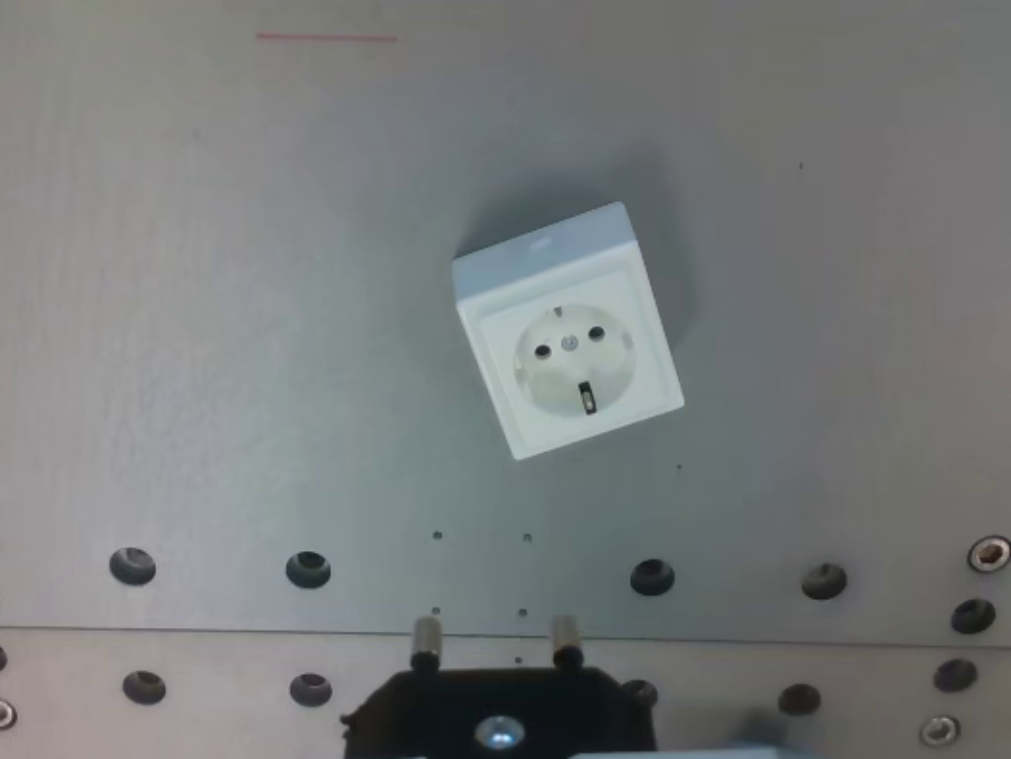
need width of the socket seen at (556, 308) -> 5.9 centimeters
